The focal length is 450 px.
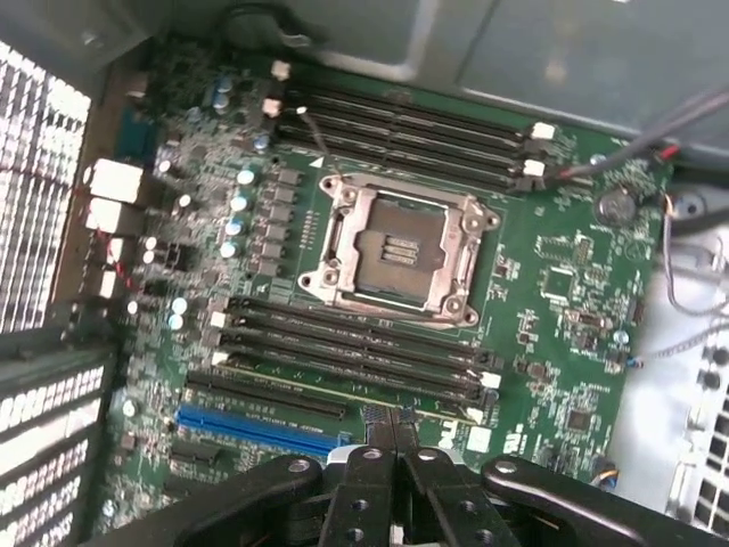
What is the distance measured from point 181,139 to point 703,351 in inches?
13.48

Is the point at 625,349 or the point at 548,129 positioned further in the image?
the point at 625,349

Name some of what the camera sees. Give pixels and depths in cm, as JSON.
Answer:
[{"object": "board", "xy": [570, 296], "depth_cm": 25.9}, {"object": "empty processor socket", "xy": [398, 244], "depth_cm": 25.7}]

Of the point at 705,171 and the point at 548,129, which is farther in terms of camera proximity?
the point at 705,171

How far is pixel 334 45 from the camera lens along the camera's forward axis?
24.2cm

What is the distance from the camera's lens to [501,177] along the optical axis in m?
0.256

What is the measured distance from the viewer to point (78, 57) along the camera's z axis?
0.635 feet

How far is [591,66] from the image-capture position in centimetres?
20.3

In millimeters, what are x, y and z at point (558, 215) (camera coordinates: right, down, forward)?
(113, -37, 259)

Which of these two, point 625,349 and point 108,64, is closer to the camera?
point 108,64

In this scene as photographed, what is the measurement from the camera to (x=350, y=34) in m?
0.229

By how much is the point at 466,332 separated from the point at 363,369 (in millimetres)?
63

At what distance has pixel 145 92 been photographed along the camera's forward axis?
233 mm

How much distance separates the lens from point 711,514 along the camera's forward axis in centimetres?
26.0

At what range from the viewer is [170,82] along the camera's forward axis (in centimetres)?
25.6

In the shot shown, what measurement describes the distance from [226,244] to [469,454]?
0.184 metres

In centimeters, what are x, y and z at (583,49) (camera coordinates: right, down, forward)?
(9.6, -10.0, 19.3)

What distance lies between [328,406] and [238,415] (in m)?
0.055
